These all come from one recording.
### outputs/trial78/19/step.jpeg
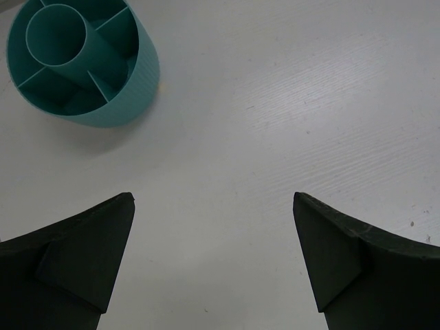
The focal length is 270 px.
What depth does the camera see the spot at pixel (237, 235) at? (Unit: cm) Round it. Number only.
35

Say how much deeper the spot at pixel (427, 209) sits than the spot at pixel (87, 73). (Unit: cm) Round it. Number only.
5

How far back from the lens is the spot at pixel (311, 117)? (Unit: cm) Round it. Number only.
35

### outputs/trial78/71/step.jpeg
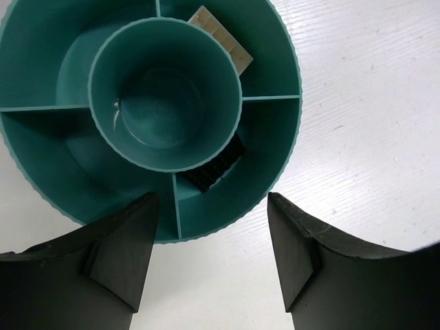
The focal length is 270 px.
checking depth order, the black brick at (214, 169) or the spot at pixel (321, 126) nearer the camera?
black brick at (214, 169)

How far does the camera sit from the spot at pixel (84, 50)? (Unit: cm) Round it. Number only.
18

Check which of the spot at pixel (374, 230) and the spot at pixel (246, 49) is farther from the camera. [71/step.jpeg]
spot at pixel (374, 230)

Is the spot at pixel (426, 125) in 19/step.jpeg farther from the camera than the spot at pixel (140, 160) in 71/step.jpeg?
Yes

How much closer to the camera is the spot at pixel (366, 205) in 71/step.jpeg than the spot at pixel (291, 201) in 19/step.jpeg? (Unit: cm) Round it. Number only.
6

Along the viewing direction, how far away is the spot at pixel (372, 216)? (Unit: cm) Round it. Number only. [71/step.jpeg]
29

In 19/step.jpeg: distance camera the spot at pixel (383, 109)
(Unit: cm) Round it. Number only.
34

